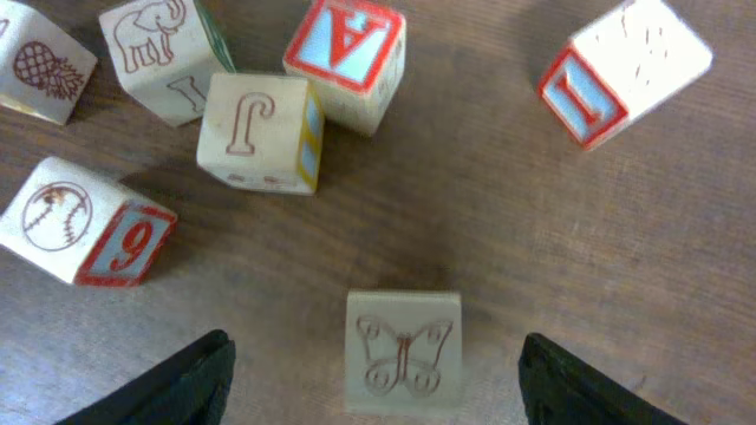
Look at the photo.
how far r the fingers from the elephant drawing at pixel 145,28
My estimate: 12.3 cm.
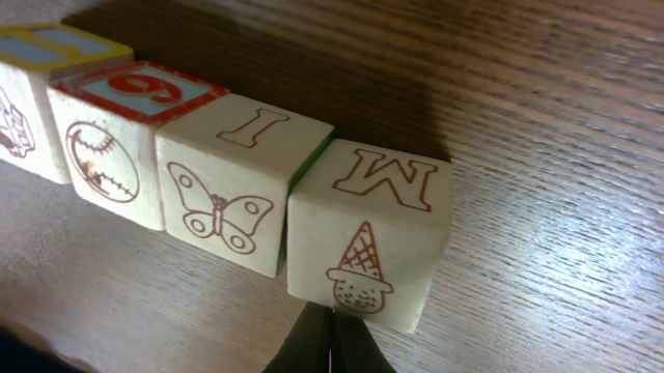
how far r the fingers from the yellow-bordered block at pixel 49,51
My estimate: 9.6 cm.
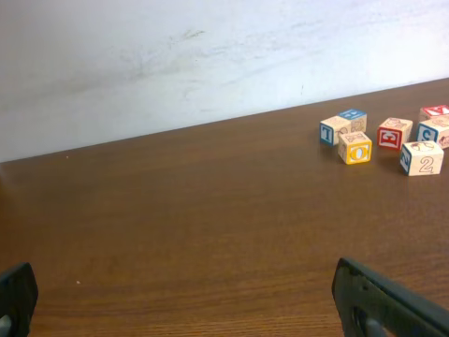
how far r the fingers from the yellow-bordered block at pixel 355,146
My estimate: 36.3 cm.
